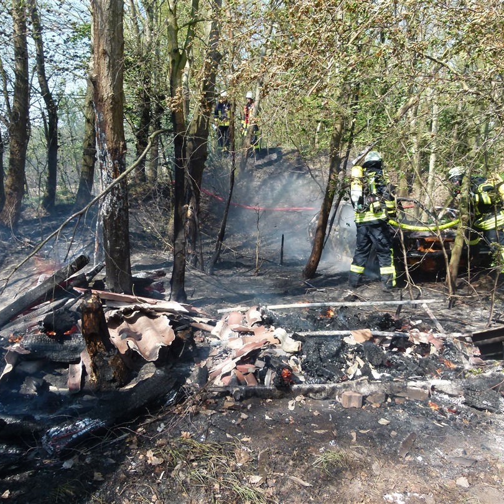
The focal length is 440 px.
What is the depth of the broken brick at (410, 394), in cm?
450.0
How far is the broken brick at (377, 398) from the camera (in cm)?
444.5
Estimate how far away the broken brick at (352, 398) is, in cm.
436.3
